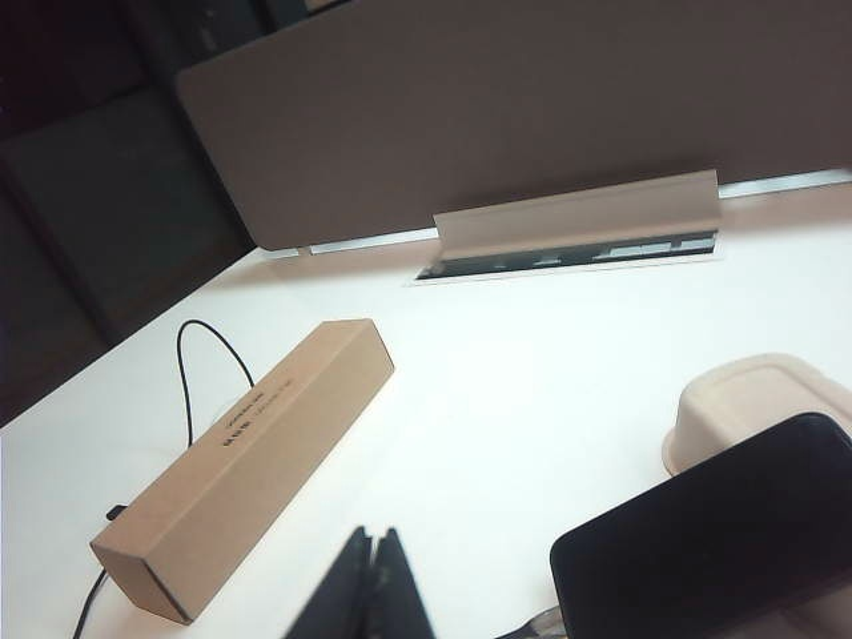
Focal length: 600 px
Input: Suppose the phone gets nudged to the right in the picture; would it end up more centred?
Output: No.
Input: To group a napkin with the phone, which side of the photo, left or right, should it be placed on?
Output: Right.
